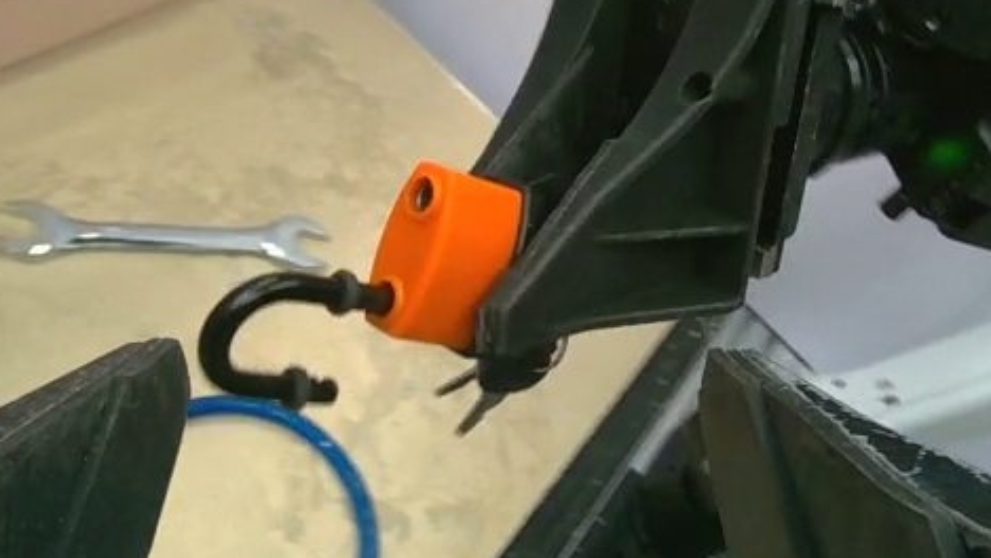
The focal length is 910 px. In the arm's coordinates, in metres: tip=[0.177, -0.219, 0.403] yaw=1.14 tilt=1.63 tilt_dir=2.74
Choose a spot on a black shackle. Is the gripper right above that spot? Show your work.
Black shackle: pixel (326, 294)
Where the gripper would land: below the picture
Offset right in the picture ≈ -0.009 m
Offset up in the picture ≈ 0.048 m
Picture right, in the arm's axes = (cos(yaw), sin(yaw)) = (cos(1.14), sin(1.14)) = (0.418, 0.909)
Picture up, in the arm's axes = (-sin(yaw), cos(yaw)) = (-0.909, 0.418)
Move = offset right * picture right + offset up * picture up = -0.009 * (0.418, 0.909) + 0.048 * (-0.909, 0.418) = (-0.047, 0.012) m
Goal = tip + move = (0.177, -0.219) + (-0.047, 0.012) = (0.130, -0.207) m
Length of the move = sqrt((-0.047)^2 + 0.012^2) = 0.049 m
Lined up (within 0.02 m)? 0.049 >= 0.02, so no
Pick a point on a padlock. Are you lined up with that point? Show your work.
Padlock: pixel (451, 254)
Where the gripper would land: below the picture
Offset right in the picture ≈ 0.016 m
Offset up in the picture ≈ 0.058 m
Picture right, in the arm's axes = (cos(yaw), sin(yaw)) = (cos(1.14), sin(1.14)) = (0.418, 0.909)
Picture up, in the arm's axes = (-sin(yaw), cos(yaw)) = (-0.909, 0.418)
Move = offset right * picture right + offset up * picture up = 0.016 * (0.418, 0.909) + 0.058 * (-0.909, 0.418) = (-0.046, 0.039) m
Goal = tip + move = (0.177, -0.219) + (-0.046, 0.039) = (0.131, -0.180) m
Length of the move = sqrt((-0.046)^2 + 0.039^2) = 0.060 m
Lined up (within 0.02 m)? 0.060 >= 0.02, so no
